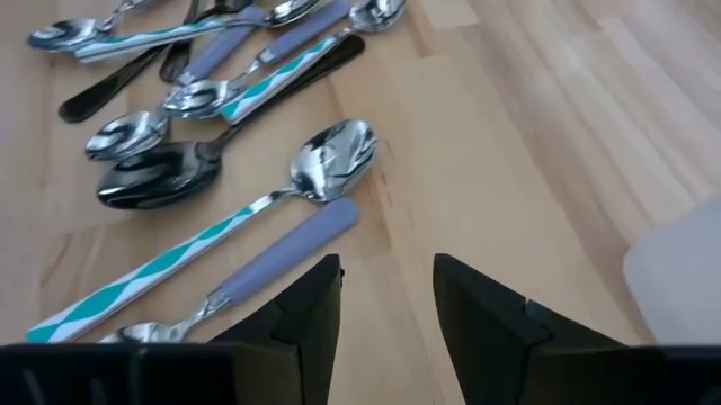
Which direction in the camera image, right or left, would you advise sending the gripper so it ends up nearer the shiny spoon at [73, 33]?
Left.
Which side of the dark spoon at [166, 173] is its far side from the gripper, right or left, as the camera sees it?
Left.
